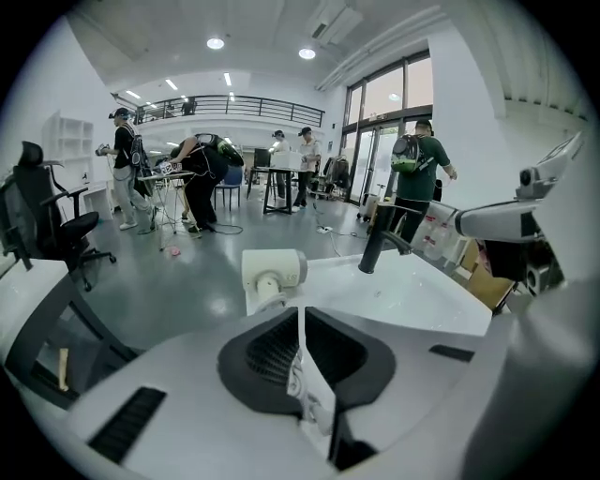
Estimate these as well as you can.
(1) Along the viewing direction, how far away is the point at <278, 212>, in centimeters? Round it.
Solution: 236cm
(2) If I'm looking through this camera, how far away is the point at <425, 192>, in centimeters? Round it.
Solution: 110cm
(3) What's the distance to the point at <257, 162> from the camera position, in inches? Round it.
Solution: 112in
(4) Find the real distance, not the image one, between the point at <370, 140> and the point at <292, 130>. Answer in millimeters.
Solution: 2893mm
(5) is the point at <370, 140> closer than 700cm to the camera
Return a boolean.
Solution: true
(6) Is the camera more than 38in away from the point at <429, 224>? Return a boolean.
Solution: true
